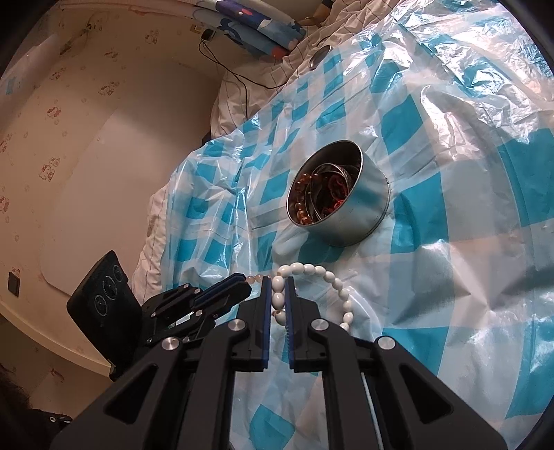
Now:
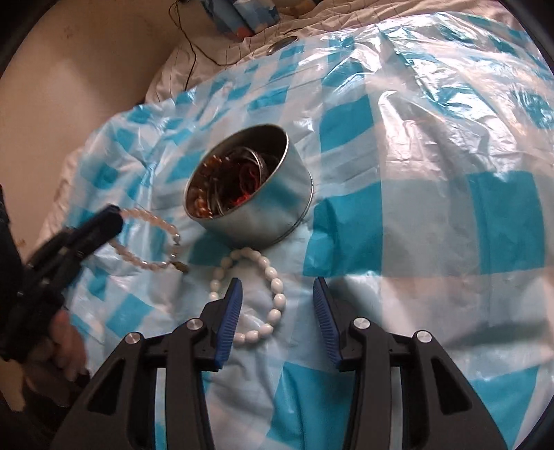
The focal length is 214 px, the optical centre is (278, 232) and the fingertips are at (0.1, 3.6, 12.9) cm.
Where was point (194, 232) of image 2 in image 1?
[299, 239]
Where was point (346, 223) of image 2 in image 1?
[418, 207]
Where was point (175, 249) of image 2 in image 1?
[284, 257]
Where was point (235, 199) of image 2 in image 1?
[331, 206]
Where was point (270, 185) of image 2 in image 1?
[356, 189]
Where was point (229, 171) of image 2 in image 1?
[319, 184]
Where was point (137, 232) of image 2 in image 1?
[240, 249]
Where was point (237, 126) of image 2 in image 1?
[312, 144]
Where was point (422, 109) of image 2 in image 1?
[454, 97]
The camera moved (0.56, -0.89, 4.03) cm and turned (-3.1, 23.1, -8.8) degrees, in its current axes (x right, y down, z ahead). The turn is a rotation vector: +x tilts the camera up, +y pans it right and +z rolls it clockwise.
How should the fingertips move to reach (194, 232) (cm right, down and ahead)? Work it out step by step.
Match in image 1: (299, 239)
Lens distortion: too large to triangulate
Depth ≈ 20.1 cm
Right of the camera ≈ -8.3 cm
Down from the camera ≈ 0.0 cm
Offset = (right, down, depth) − fingertips = (-8.3, 0.0, 20.1) − (0.1, 3.6, 12.9) = (-8.4, -3.6, 7.2) cm
Between the fingers? no
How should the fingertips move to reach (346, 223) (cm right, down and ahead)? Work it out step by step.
Match in image 1: (418, 207)
Lens distortion: too large to triangulate
Depth ≈ 11.9 cm
Right of the camera ≈ 4.0 cm
Down from the camera ≈ -0.6 cm
Offset = (right, down, depth) − fingertips = (4.0, -0.6, 11.9) − (0.1, 3.6, 12.9) = (3.9, -4.2, -1.0) cm
Between the fingers? no
